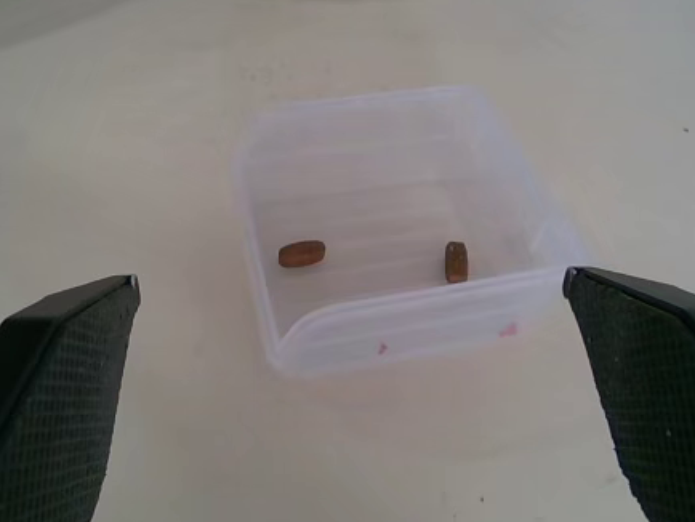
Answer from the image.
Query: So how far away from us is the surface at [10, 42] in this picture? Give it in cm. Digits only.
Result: 33.1
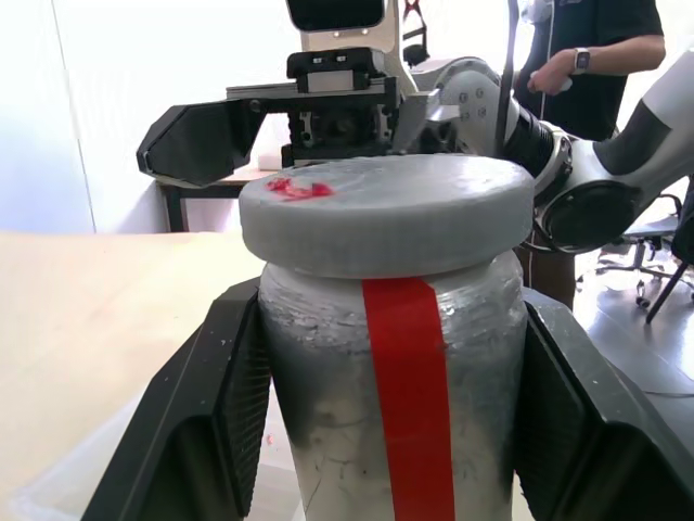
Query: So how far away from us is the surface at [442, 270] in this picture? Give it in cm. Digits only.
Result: 6.1
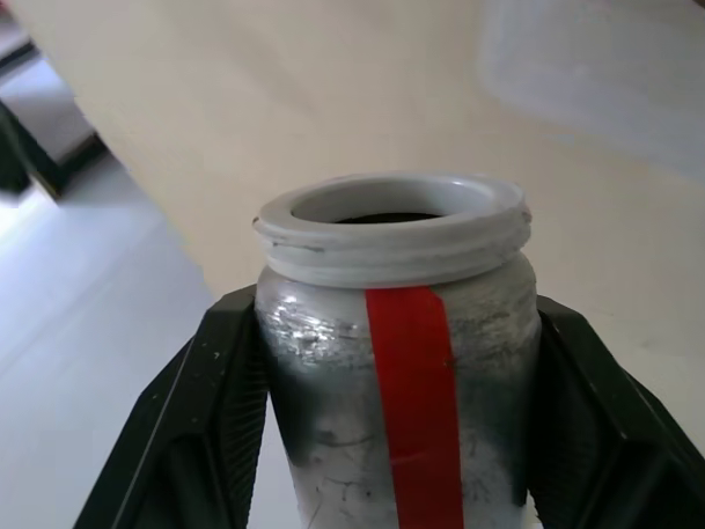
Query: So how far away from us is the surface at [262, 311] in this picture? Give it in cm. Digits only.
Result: 7.3
